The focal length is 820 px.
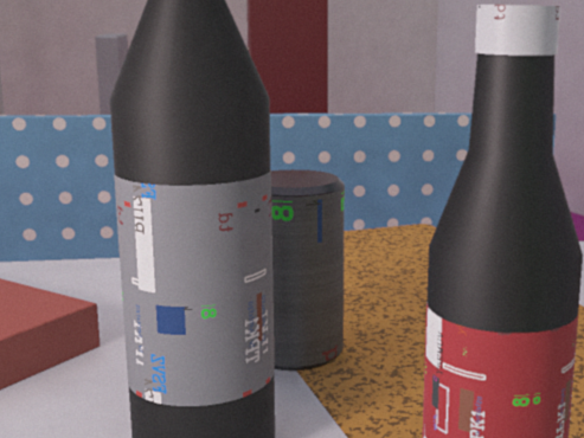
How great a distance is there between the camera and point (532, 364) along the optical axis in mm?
294

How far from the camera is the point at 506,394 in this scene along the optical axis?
11.70 inches

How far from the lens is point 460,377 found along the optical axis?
304 mm

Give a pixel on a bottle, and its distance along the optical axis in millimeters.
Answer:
(502,291), 288 millimeters

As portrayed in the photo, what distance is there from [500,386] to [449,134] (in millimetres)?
742

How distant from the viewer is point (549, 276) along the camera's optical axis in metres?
0.287

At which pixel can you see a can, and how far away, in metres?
(307, 268), 0.514 metres

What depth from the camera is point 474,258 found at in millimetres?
291

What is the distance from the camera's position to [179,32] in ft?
1.232

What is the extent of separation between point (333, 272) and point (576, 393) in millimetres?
170

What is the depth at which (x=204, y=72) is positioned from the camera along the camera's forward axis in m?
0.374

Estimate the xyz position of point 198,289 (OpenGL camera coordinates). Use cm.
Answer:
(-4.4, -3.3, -39.2)

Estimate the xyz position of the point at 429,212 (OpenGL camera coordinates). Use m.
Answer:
(0.175, 0.008, -1.033)

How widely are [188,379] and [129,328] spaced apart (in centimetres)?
4.0

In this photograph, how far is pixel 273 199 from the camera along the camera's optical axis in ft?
1.655
